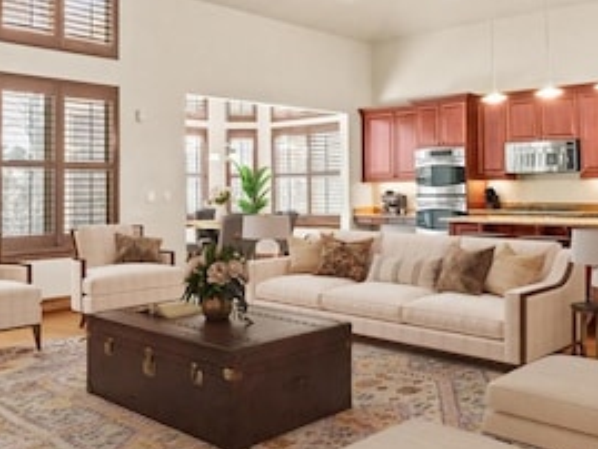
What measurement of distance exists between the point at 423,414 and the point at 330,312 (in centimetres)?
159

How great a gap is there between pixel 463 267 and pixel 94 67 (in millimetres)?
4383

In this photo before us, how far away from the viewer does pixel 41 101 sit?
21.3 ft

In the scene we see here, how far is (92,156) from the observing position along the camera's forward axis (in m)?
6.99

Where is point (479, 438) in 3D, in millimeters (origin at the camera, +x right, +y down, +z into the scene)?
(569, 692, 2299)

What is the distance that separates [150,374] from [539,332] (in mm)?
2557

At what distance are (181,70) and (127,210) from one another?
1865 mm

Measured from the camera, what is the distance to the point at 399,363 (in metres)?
4.79

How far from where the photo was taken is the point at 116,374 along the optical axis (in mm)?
3748

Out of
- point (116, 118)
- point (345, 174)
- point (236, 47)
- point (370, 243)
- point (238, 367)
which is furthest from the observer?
point (345, 174)

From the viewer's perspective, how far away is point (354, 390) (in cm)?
417

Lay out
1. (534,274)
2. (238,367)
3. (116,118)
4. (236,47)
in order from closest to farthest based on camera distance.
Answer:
(238,367) → (534,274) → (116,118) → (236,47)

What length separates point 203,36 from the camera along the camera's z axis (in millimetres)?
7956

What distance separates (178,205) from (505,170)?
14.3ft

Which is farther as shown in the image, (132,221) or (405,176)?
(405,176)

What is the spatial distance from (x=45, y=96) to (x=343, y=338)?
4467 mm

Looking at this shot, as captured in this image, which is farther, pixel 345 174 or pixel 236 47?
pixel 345 174

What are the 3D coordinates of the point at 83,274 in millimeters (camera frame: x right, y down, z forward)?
(-1971, 450, 5746)

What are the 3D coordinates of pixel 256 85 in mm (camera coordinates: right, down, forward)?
(-596, -1874, 8609)

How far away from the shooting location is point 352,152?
1030 centimetres

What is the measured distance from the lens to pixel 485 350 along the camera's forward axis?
458cm

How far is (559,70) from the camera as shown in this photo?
28.7 ft
